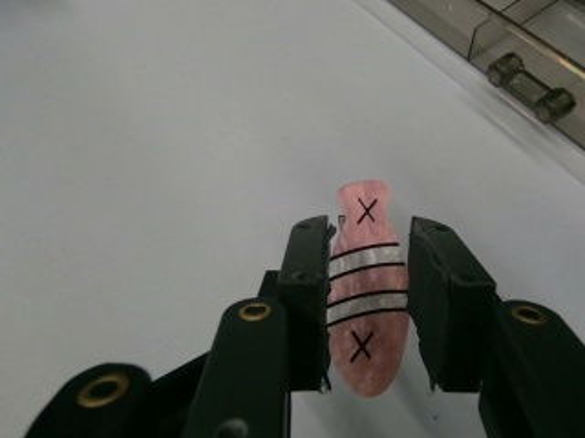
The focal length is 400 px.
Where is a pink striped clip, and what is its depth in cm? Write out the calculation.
Position in the image: (364, 291)
Edge pixels: (368, 181), (368, 396)
Span in pixels = 396 - 181 = 215 px
True span ≈ 5.2 cm
Depth = focal length * true span / span in pixels = 400 * 5.2 / 215 = 9.7 cm
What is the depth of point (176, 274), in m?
0.150
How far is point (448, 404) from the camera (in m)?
0.122
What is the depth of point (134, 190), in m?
0.170
